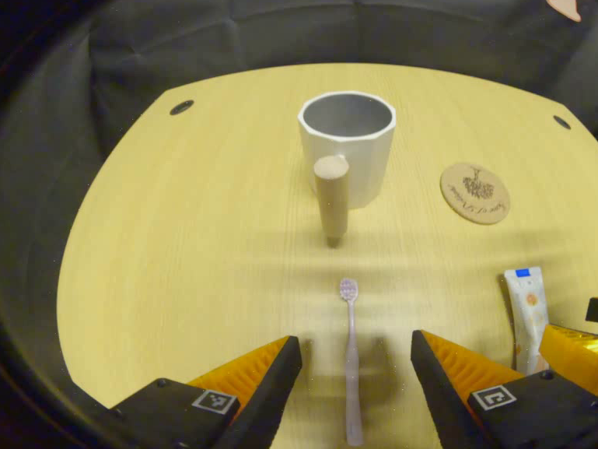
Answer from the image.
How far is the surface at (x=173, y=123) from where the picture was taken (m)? Close to 0.412 metres.
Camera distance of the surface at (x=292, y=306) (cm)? Around 20.9 centimetres.
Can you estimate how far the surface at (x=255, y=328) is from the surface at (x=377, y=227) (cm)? The distance is about 16.1 centimetres.
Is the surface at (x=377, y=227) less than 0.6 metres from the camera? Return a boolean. true
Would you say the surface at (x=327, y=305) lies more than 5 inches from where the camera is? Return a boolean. true
